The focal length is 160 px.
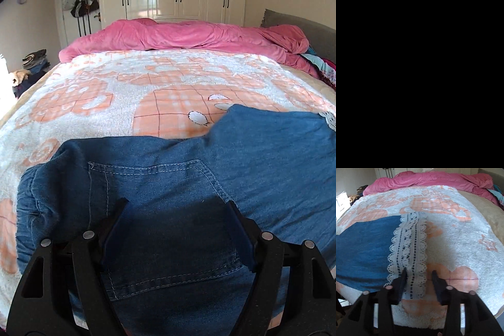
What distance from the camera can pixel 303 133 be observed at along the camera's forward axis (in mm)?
170

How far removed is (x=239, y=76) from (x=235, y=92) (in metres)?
0.116

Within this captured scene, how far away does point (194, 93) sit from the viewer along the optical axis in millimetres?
255

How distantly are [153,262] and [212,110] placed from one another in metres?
0.211

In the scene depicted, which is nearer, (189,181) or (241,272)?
(241,272)

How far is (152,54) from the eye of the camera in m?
0.477

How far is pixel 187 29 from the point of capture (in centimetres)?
55.2

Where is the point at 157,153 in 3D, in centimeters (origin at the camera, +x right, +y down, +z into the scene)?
(-0.9, -1.2, 13.5)

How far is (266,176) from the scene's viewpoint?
12.6 cm

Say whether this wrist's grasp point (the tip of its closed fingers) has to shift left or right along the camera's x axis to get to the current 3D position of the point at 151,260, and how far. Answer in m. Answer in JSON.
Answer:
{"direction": "left", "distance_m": 0.019}

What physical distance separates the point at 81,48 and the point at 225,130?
828 millimetres

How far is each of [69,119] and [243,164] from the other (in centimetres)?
25.7

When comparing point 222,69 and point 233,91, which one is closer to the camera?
point 233,91

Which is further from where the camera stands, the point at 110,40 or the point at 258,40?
the point at 258,40

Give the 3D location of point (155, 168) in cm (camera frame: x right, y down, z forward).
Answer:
(-0.9, 0.0, 12.7)

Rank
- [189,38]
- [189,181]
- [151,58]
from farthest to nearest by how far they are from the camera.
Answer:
[189,38], [151,58], [189,181]

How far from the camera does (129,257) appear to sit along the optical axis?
9.4 cm

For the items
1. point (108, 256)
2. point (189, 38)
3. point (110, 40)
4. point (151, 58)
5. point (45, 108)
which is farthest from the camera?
point (189, 38)

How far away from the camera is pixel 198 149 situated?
13.8 cm

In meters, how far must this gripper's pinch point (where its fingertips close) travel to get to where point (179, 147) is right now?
0.051

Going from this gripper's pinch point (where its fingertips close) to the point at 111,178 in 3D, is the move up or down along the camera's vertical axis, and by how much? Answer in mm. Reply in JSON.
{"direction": "up", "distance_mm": 24}

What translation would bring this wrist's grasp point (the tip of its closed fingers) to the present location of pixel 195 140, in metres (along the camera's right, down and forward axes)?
(0.018, -0.058, 0.013)

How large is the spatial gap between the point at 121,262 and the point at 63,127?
0.220 m

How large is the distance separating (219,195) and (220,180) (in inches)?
0.57

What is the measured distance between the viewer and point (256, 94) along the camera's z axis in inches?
10.54

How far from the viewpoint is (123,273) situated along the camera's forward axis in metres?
0.088

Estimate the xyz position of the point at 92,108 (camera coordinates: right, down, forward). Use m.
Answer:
(-0.126, -0.097, 0.231)
